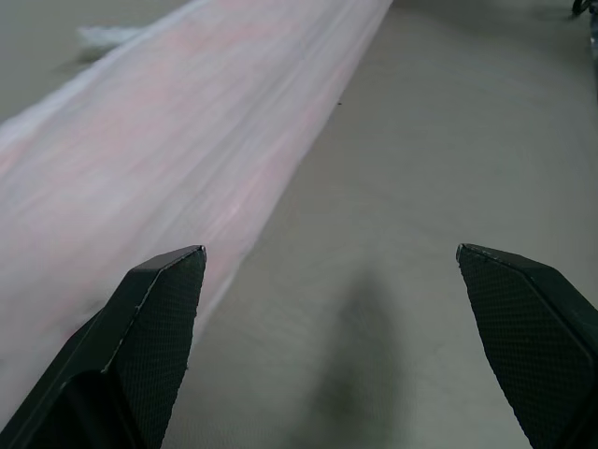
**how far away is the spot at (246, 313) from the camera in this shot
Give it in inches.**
4.9 inches from the camera.

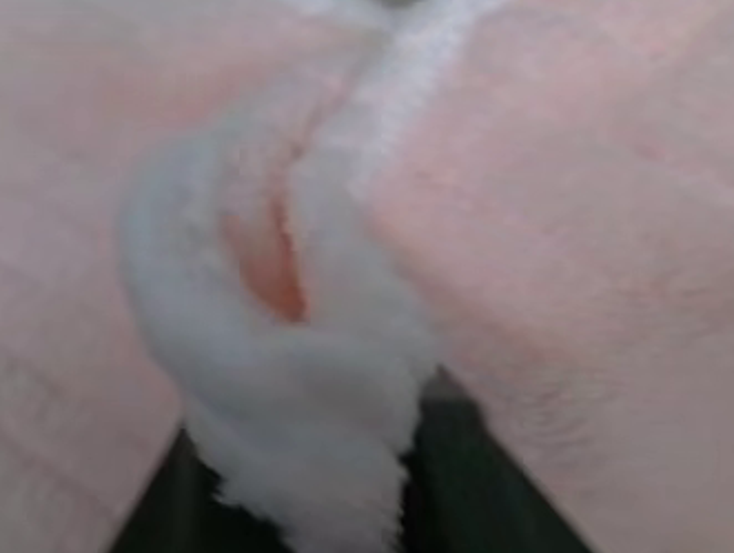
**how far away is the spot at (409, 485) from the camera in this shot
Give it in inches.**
2.5 inches from the camera.

